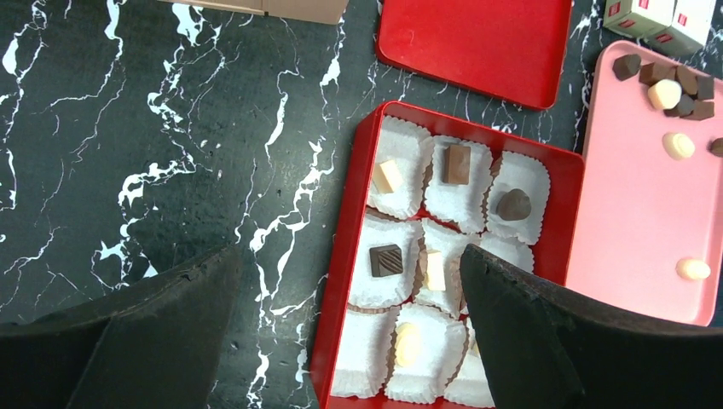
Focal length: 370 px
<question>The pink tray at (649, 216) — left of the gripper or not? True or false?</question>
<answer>False</answer>
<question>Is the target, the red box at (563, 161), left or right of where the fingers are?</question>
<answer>Right</answer>
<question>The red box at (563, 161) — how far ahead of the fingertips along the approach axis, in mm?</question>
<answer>169 mm</answer>
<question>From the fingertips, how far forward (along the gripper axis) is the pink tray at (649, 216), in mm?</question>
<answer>182 mm</answer>
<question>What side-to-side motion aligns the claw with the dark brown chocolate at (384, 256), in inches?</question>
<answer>Right: 1.1 in</answer>
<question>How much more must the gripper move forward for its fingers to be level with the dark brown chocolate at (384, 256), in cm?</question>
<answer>9.3 cm</answer>
